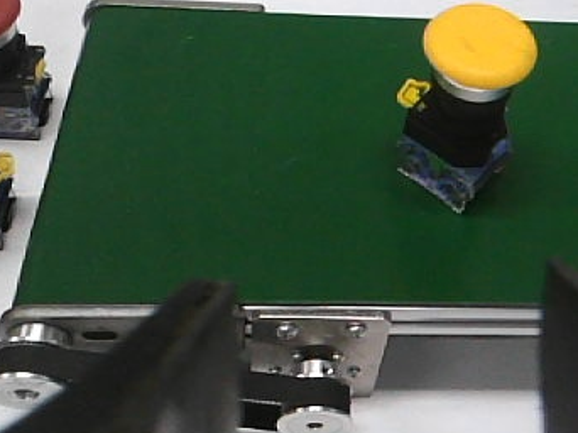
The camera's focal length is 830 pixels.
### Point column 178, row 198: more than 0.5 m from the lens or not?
No

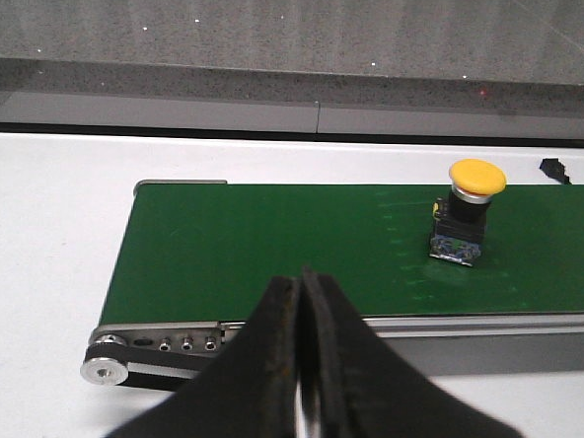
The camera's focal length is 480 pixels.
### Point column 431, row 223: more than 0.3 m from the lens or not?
Yes

